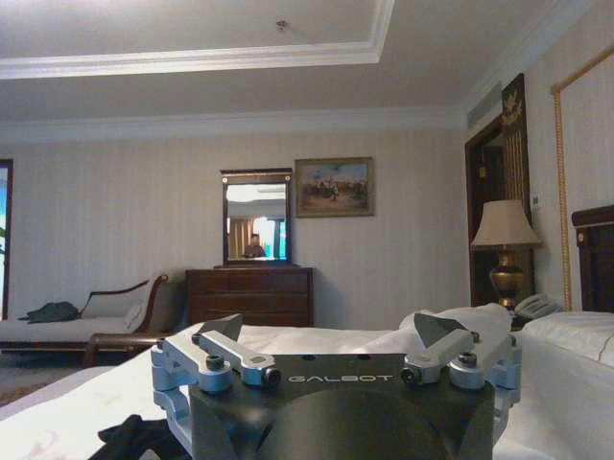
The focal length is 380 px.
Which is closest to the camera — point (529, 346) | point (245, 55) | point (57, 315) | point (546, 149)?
point (529, 346)

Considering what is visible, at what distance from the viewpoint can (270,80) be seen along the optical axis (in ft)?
10.445

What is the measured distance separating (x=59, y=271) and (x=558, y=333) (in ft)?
14.096

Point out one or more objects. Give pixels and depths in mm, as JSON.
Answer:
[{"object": "T-shirt", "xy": [134, 439], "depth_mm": 580}]

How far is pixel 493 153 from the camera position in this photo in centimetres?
346.6

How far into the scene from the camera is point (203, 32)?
8.768 ft

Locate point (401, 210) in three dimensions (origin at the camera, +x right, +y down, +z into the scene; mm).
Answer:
(926, -240, 3770)

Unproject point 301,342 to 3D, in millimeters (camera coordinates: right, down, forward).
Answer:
(-27, 433, 1509)

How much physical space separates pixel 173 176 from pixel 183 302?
4.254 ft

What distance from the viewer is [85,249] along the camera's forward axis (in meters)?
3.884

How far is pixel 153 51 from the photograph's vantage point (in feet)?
9.490

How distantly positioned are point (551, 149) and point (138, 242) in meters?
3.643

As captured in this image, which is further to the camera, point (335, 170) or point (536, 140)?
point (335, 170)

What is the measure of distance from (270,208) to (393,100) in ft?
5.224

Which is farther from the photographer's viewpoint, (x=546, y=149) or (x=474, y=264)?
(x=474, y=264)

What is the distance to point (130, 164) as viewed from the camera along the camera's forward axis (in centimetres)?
393.1

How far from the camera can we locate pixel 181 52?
2913mm

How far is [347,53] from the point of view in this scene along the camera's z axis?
2.889m
